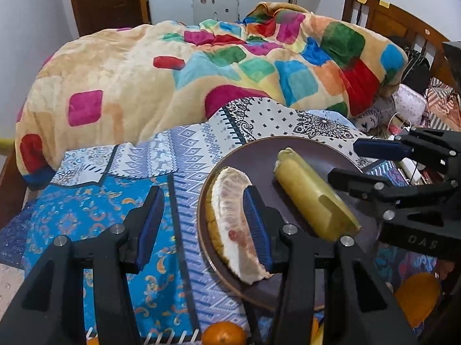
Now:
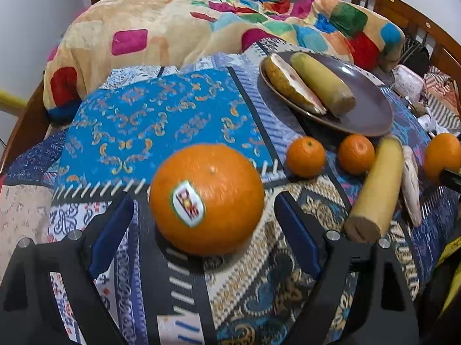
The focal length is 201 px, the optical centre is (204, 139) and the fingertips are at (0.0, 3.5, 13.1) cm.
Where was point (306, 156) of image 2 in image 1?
out of view
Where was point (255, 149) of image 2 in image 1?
[175, 318]
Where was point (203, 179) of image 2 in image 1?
out of view
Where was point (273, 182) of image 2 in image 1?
out of view
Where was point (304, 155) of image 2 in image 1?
out of view
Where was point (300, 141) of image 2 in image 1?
[217, 329]
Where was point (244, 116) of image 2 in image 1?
[171, 274]
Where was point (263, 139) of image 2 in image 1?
[187, 306]
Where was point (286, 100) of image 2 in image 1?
[221, 265]
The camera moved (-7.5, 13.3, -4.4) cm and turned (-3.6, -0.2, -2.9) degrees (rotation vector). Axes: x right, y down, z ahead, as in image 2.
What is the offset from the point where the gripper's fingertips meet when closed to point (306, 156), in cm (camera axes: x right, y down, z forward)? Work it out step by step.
Match in image 1: out of view, so can't triangulate
Depth ≈ 13.7 cm
Right of the camera ≈ 7.7 cm
Down from the camera ≈ 1.2 cm
From the fingertips = (right, down, depth) - fingertips = (7.7, 1.2, 13.7) - (0.0, 3.5, 13.1) = (7.7, -2.3, 0.6) cm
Is that point where the fingertips would close? no
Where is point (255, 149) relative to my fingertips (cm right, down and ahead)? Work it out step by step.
Match in image 1: (175, 318)
Lens distortion: too large to triangulate
Depth ≈ 17.1 cm
Right of the camera = (x - centre x) · depth / focal length = (255 - 204) · 17.1 / 201 = 4.3 cm
Down from the camera = (y - centre y) · depth / focal length = (149 - 139) · 17.1 / 201 = 0.9 cm
From the fingertips = (right, down, depth) - fingertips = (4.3, 0.9, 17.1) - (0.0, 3.5, 13.1) = (4.3, -2.6, 4.0) cm
Is that point where the fingertips would close? no
